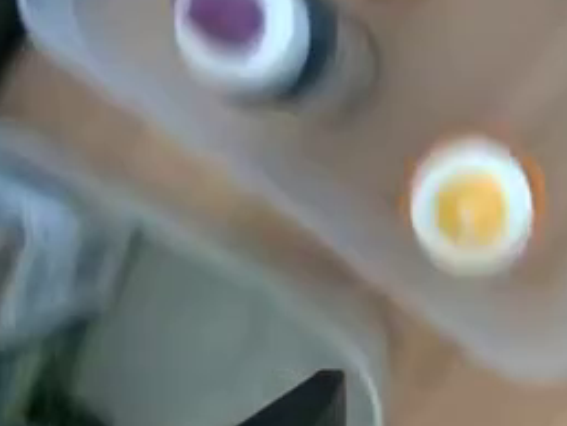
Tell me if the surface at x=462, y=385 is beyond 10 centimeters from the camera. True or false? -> True
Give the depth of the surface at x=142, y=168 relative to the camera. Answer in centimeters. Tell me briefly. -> The surface at x=142, y=168 sits about 27.8 centimeters away.
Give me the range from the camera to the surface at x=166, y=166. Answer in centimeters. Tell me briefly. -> About 27.5 centimeters from the camera.
